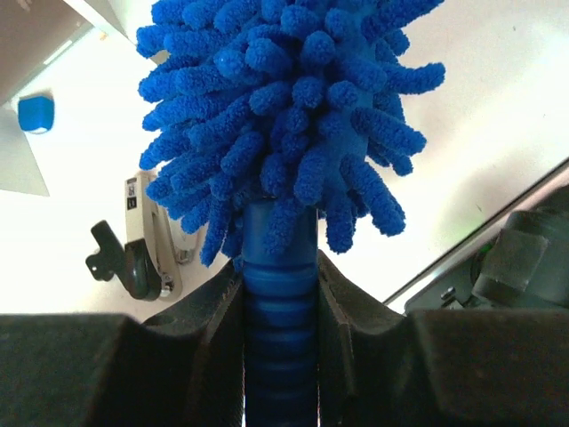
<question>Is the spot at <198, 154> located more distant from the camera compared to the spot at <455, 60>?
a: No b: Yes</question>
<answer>a</answer>
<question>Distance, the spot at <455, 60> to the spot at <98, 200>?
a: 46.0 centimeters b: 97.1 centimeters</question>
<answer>a</answer>
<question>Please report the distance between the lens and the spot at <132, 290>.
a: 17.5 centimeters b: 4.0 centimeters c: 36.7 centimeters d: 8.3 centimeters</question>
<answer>c</answer>
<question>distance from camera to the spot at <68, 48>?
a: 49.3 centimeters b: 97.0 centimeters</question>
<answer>a</answer>
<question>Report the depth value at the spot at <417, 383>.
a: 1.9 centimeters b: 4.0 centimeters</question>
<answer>b</answer>
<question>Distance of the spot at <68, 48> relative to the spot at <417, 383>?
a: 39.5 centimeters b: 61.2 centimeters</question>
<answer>b</answer>
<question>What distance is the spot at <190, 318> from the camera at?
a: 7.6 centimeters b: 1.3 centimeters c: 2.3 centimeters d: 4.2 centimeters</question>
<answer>a</answer>
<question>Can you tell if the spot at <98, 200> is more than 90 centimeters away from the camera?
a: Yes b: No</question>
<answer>b</answer>
